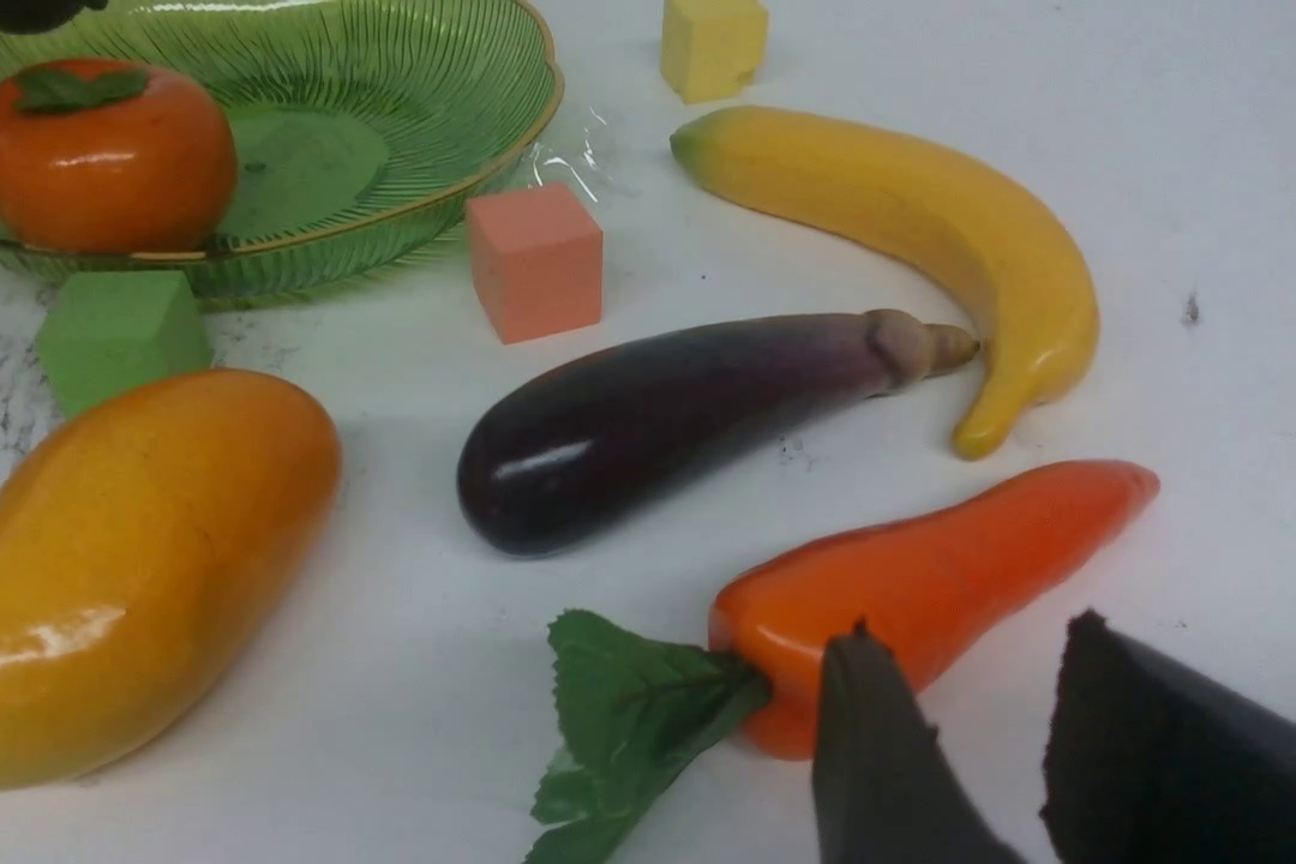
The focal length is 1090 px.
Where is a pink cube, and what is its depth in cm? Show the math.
Pixel: (535, 235)
Edge pixels: (524, 189), (552, 332)
Span in the image = sqrt((552 - 524)**2 + (332 - 189)**2) = 146 px
Real span ~ 4.7 cm
Depth = focal length * real span / span in the image = 1090 * 4.7 / 146 = 35.1 cm
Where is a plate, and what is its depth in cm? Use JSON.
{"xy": [387, 97], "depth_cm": 47.7}
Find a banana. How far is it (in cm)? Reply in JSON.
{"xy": [861, 181], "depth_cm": 36.9}
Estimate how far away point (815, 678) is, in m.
0.22
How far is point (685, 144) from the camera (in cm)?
41.6
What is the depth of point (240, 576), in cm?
24.4
